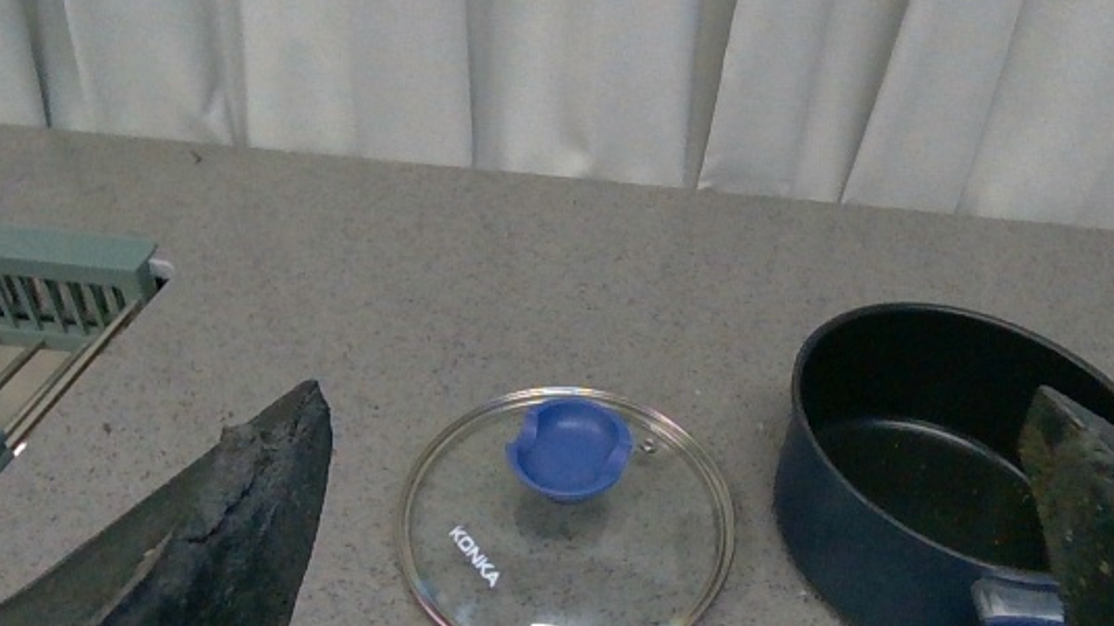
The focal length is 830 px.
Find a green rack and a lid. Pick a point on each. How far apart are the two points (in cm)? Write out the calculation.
Green rack: at (34, 294), depth ≈ 61.3 cm
Lid: at (564, 529), depth ≈ 41.7 cm
Offset in the image plane ≈ 41.7 cm
Depth offset = 61.3 - 41.7 = 19.6 cm
Straight-line distance = sqrt(offset in the image plane^2 + depth offset^2) = sqrt(41.7^2 + 19.6^2) = 46.1 cm
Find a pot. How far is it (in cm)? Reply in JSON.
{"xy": [886, 583], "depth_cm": 35.1}
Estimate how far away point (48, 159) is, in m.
0.70
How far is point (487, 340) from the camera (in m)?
0.54
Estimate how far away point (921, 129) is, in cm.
67.2
